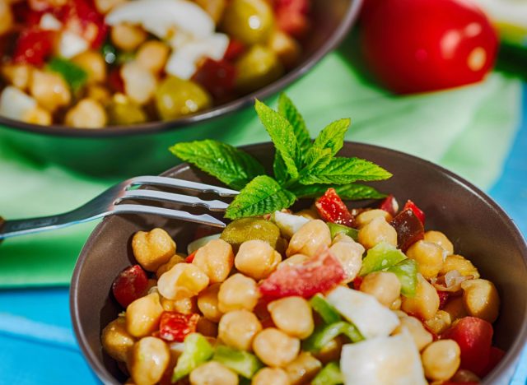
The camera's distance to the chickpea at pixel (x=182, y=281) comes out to 27.7 centimetres.
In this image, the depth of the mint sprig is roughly 30.0 centimetres.
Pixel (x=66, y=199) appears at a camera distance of 38.0 centimetres.
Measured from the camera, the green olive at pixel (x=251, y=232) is 29.1 centimetres away.
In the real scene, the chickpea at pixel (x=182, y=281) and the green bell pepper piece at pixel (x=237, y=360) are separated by 2.9 centimetres, point to point.
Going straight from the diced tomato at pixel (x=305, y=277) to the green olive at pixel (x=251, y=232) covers 3.1 centimetres.
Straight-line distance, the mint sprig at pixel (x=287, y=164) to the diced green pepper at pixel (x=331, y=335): 5.9 centimetres.
